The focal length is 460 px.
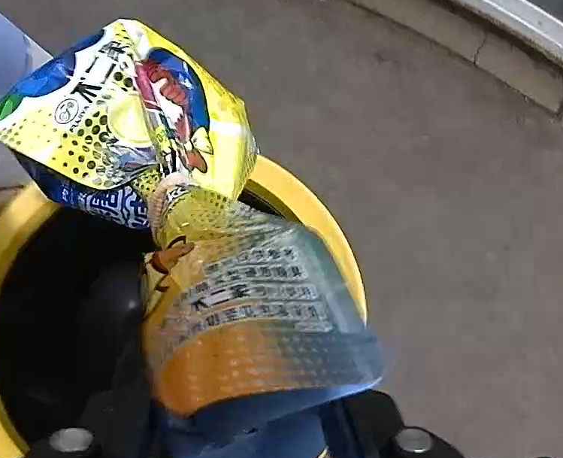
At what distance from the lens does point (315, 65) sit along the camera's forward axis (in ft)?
2.520

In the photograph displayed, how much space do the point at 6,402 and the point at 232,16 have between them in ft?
2.577

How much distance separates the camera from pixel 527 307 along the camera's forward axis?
1.919 ft

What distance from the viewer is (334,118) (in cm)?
71.4

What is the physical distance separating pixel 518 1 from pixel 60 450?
83.9cm

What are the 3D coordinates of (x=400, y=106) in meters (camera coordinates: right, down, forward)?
(0.199, -0.203, 0.735)

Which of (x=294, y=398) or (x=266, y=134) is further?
(x=266, y=134)

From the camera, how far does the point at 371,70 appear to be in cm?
77.1

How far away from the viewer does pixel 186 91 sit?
0.582ft

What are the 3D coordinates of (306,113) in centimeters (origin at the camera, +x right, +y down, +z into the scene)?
(4.1, -18.3, 71.7)

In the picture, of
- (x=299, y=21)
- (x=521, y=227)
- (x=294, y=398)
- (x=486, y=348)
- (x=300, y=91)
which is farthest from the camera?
(x=299, y=21)

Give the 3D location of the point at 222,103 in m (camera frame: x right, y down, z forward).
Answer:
(-0.025, -0.055, 0.196)

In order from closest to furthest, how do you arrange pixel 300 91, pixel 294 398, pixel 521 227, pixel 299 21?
pixel 294 398, pixel 521 227, pixel 300 91, pixel 299 21

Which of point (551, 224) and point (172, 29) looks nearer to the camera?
point (551, 224)

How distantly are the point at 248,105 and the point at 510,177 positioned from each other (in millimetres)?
438

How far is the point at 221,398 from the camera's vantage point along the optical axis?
80 mm

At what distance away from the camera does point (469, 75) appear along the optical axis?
2.576 ft

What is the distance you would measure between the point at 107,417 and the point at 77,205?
0.299 ft

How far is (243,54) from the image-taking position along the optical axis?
774 mm

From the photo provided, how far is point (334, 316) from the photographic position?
0.305 ft

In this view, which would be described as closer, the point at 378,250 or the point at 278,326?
the point at 278,326

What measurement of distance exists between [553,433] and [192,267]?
2.037ft

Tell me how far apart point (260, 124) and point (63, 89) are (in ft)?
1.873
